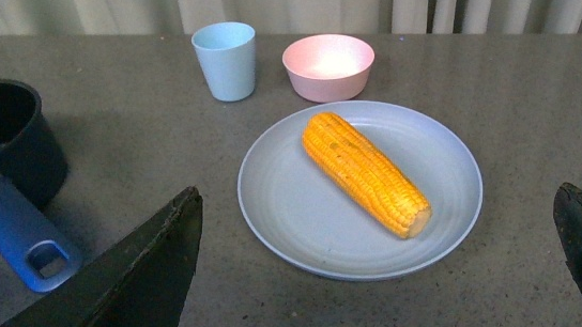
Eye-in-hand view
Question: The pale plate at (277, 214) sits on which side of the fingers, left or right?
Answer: With the gripper as reference, the pale plate at (277, 214) sits to the left.

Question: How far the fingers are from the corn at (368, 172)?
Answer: Right now, the corn at (368, 172) is 27.1cm from the gripper tips.

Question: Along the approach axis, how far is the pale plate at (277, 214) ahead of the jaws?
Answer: Projected onto the approach axis, the distance from the fingertips to the pale plate at (277, 214) comes to 20.4cm.

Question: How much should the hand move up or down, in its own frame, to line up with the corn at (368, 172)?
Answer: The up/down move of the end effector in its own frame that lines it up with the corn at (368, 172) is 16.8cm down.

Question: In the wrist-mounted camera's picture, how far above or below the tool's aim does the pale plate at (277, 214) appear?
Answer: To bring the jaws onto the pale plate at (277, 214) vertically in the wrist view, the gripper should travel 20.9cm down.

